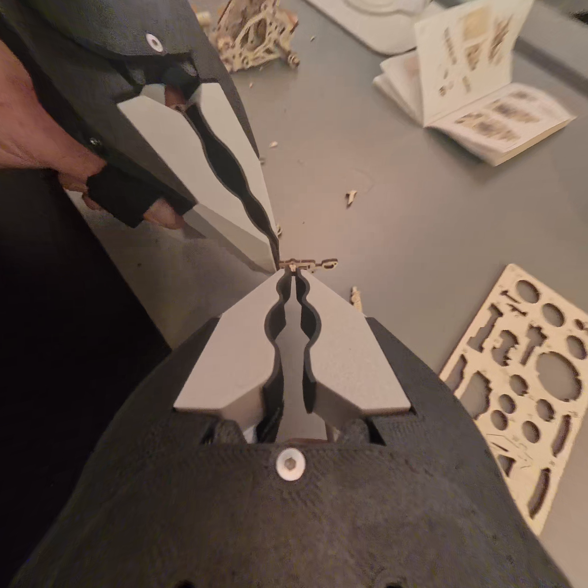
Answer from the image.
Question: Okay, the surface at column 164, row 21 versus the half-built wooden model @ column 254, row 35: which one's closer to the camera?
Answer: the surface at column 164, row 21

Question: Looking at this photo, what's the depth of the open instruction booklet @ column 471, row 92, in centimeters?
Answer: roughly 28.8 cm

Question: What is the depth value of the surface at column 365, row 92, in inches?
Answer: roughly 11.3 in

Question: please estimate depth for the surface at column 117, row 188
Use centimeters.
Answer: roughly 11.0 cm

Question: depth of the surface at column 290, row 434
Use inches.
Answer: roughly 6.2 in

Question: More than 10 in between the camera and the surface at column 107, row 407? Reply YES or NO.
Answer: NO

